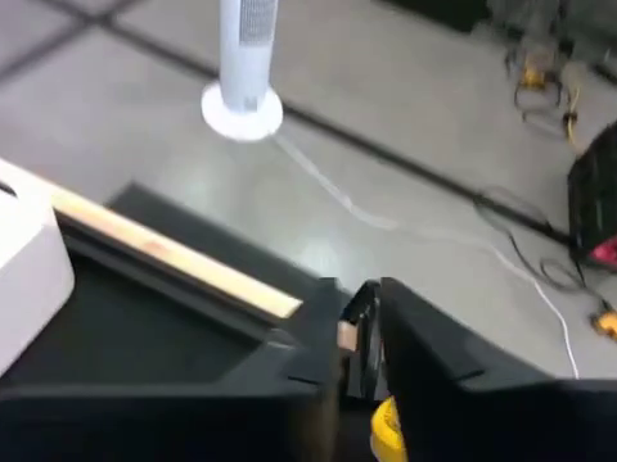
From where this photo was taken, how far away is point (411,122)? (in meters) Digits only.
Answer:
1.74
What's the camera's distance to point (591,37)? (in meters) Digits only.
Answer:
2.38
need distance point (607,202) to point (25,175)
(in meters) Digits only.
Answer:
1.65
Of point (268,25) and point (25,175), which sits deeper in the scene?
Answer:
point (268,25)
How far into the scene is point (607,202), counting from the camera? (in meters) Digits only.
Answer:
1.38
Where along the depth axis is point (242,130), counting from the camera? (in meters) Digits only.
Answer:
1.53
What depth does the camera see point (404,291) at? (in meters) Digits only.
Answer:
0.09
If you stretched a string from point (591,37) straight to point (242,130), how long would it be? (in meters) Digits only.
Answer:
2.24
